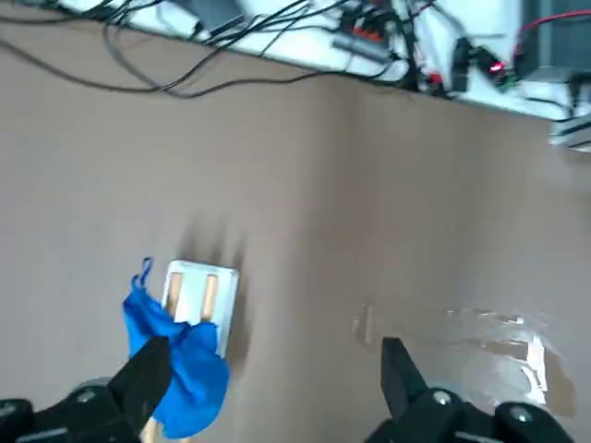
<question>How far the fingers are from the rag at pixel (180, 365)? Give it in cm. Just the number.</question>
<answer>29.9</answer>
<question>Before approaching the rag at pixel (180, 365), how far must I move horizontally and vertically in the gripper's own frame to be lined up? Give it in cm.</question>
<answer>12.8 left, 13.8 down</answer>
